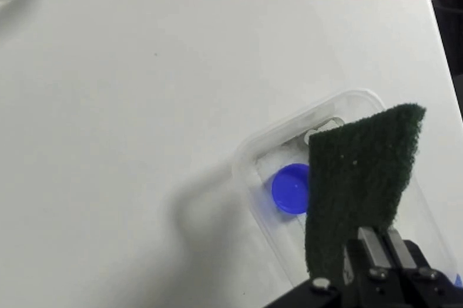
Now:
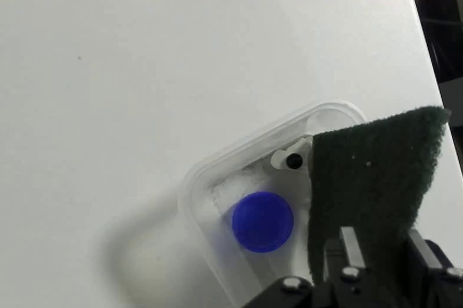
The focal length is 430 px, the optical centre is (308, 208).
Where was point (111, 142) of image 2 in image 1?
[178, 121]
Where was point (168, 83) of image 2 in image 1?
[223, 74]
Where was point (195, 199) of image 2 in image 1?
[243, 168]
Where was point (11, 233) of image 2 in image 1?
[101, 191]
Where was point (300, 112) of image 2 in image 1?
[330, 98]
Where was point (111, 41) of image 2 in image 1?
[180, 40]
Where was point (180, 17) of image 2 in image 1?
[233, 20]
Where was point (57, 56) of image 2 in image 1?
[139, 52]
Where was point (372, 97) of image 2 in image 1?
[392, 85]
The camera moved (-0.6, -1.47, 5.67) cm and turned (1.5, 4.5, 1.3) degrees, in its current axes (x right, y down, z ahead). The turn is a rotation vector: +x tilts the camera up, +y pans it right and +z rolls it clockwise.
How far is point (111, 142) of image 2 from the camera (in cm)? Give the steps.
Same point in image 1: (178, 121)
Lens distortion: small
Without the rotation = (178, 121) rotated by (-1.5, -4.5, -1.3) degrees = (139, 134)
Shift in x = 139 - 111 = 28 px
Pixels from centre = 139 - 308 = -169 px
Depth = (focal length × move right - pixels from centre × move ahead) / shift = (430 × (-0.6) - (-169) × 5.67) / 28 = (-258 - (-958.23)) / 28 = 700.23 / 28 = 25.0 cm
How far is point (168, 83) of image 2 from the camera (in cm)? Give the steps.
Same point in image 1: (223, 74)
Lens distortion: small
Without the rotation = (223, 74) rotated by (-1.5, -4.5, -1.3) degrees = (185, 86)
Shift in x = 185 - 168 = 17 px
Pixels from centre = 185 - 308 = -123 px
Depth = (focal length × move right - pixels from centre × move ahead) / shift = (430 × (-0.6) - (-123) × 5.67) / 17 = (-258 - (-697.41)) / 17 = 439.41 / 17 = 25.8 cm
